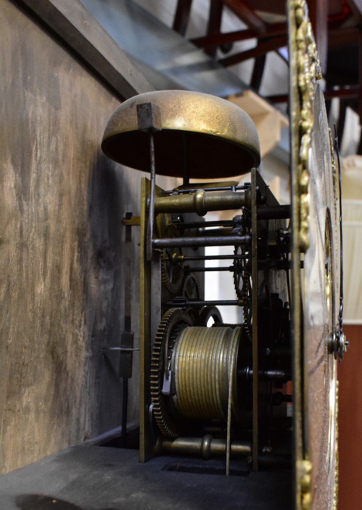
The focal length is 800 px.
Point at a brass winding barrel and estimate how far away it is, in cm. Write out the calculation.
Location: (206, 372)
Endpoints: (201, 419), (209, 328)
Size in the image = √((209 − 201)² + (419 − 328)²) = 91 px
True size ≈ 5.2 cm
Distance = focal length × true size / size in the image = 800 × 5.2 / 91 = 45.7 cm
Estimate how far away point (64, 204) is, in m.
0.49
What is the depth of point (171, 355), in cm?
46.3
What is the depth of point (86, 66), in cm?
53.3
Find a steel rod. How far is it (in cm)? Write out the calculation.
Location: (151, 199)
Endpoints: (149, 259), (152, 132)
Size in the image = √((152 − 149)² + (259 − 132)²) = 127 px
True size ≈ 7.3 cm
Distance = focal length × true size / size in the image = 800 × 7.3 / 127 = 46.0 cm
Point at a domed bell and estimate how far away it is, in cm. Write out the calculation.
Location: (186, 136)
Endpoints: (106, 130), (257, 142)
Size in the image = √((257 − 106)² + (142 − 130)²) = 151 px
True size ≈ 9.6 cm
Distance = focal length × true size / size in the image = 800 × 9.6 / 151 = 50.9 cm
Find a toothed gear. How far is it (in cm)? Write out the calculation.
Location: (158, 367)
Endpoints: (160, 431), (171, 308)
Size in the image = √((171 − 160)² + (431 − 308)²) = 123 px
True size ≈ 7.1 cm
Distance = focal length × true size / size in the image = 800 × 7.1 / 123 = 46.2 cm
